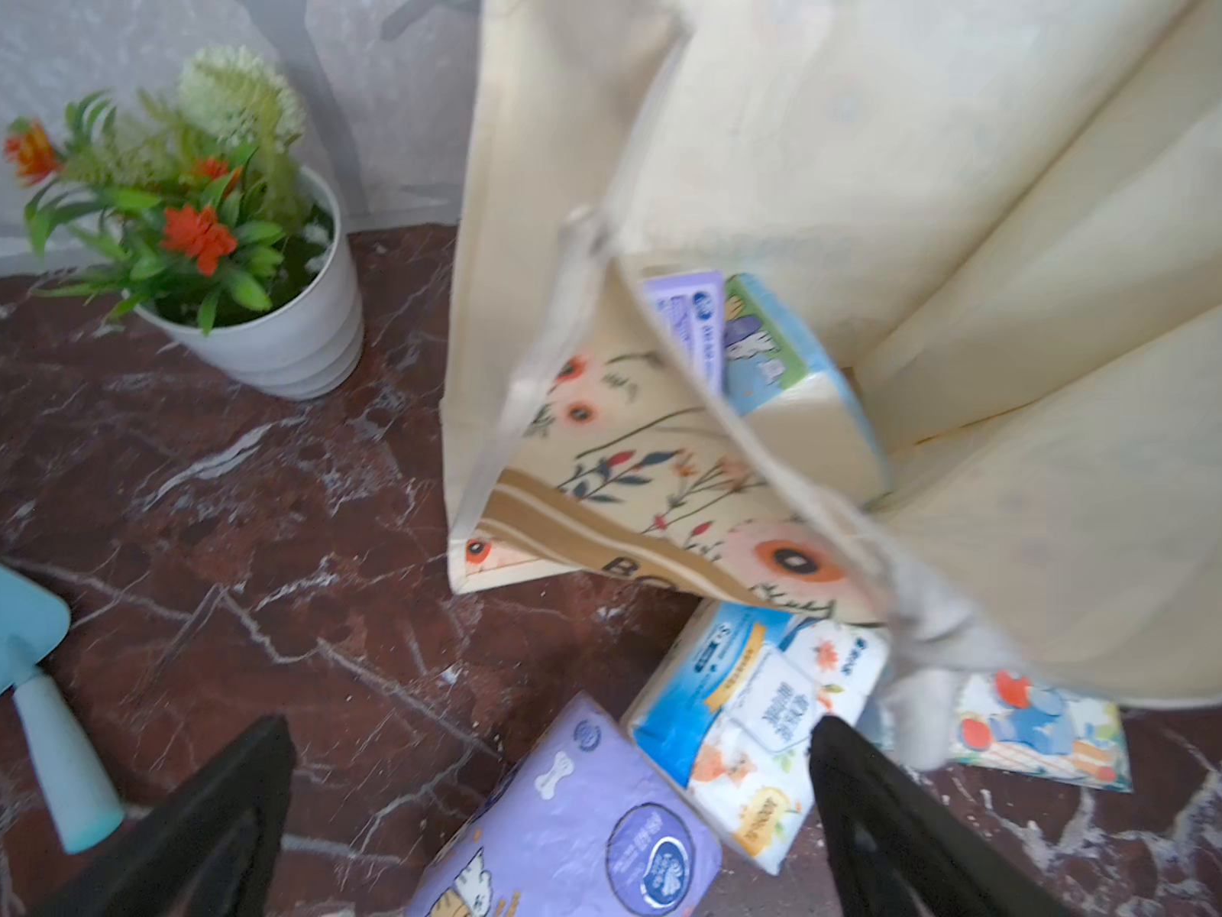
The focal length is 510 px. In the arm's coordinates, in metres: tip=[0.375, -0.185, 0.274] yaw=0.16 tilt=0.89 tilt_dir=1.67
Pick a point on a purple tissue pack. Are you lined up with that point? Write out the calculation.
Purple tissue pack: at (585, 838)
Where the gripper would land if lowered straight down: (527, 713)
Error right in the picture ≈ 0.029 m
Error up in the picture ≈ -0.053 m
Picture right, in the arm's axes = (cos(yaw), sin(yaw)) = (cos(0.16), sin(0.16)) = (0.987, 0.159)
Picture up, in the arm's axes = (-sin(yaw), cos(yaw)) = (-0.159, 0.987)
Move = error right * picture right + error up * picture up = 0.029 * (0.987, 0.159) + (-0.053) * (-0.159, 0.987) = (0.037, -0.048) m
Target = tip + move = (0.375, -0.185) + (0.037, -0.048) = (0.412, -0.233) m
Distance to move = sqrt(0.037^2 + (-0.048)^2) = 0.061 m
Lined up (within 0.02 m)? 0.061 >= 0.02, so no
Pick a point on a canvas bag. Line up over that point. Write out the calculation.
Canvas bag: at (997, 189)
Where the gripper would land if lowered straight down: (527, 713)
Error right in the picture ≈ 0.234 m
Error up in the picture ≈ 0.230 m
Picture right, in the arm's axes = (cos(yaw), sin(yaw)) = (cos(0.16), sin(0.16)) = (0.987, 0.159)
Picture up, in the arm's axes = (-sin(yaw), cos(yaw)) = (-0.159, 0.987)
Move = error right * picture right + error up * picture up = 0.234 * (0.987, 0.159) + 0.230 * (-0.159, 0.987) = (0.194, 0.264) m
Target = tip + move = (0.375, -0.185) + (0.194, 0.264) = (0.569, 0.079) m
Distance to move = sqrt(0.194^2 + 0.264^2) = 0.328 m
Already lined up (within 0.02 m)? 0.328 >= 0.02, so no
